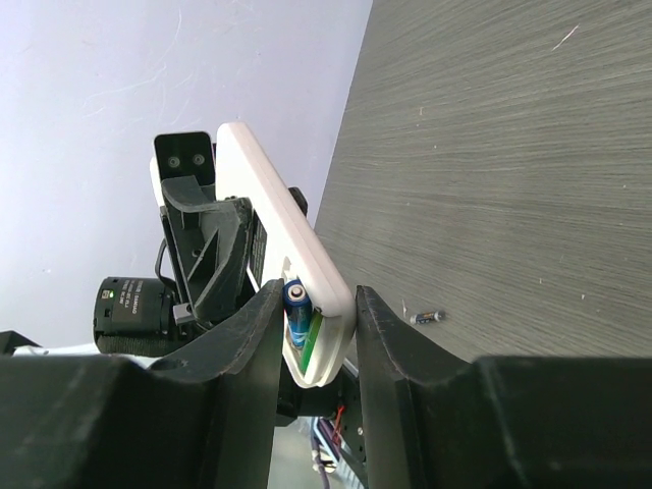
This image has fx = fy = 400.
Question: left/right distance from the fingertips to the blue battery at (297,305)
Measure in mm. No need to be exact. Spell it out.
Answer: left six millimetres

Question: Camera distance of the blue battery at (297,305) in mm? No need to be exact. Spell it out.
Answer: one hundred eighteen millimetres

